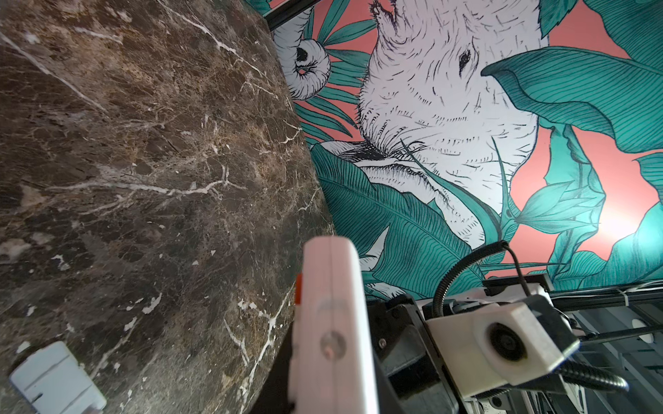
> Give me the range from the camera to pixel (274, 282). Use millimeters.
402 mm
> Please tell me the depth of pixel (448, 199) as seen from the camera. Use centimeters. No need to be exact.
71 cm
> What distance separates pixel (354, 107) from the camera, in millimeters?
723 mm
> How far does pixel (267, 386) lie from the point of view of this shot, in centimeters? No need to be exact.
6 cm
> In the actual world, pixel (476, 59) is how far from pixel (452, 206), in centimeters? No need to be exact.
38 cm
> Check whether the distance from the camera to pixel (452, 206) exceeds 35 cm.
yes
